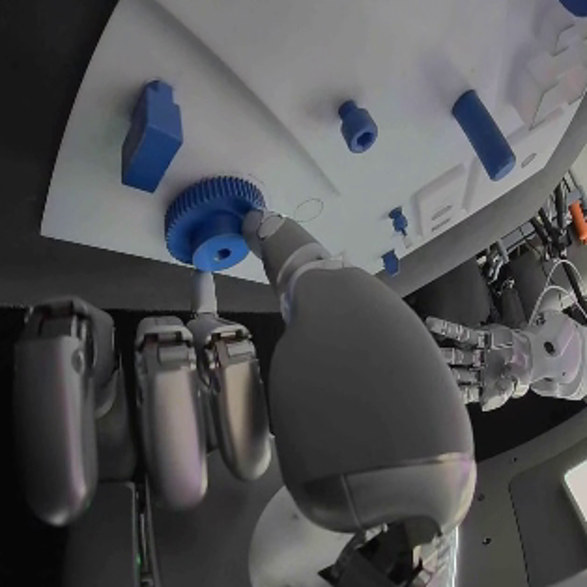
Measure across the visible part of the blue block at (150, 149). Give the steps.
Actual span ≈ 3.1 cm
Edge pixels: (140, 190), (168, 85)
Span in the image = √((168 − 140)² + (190 − 85)²) = 109 px
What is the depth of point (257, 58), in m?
0.063
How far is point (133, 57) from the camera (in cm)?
5.8
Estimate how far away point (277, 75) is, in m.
0.070
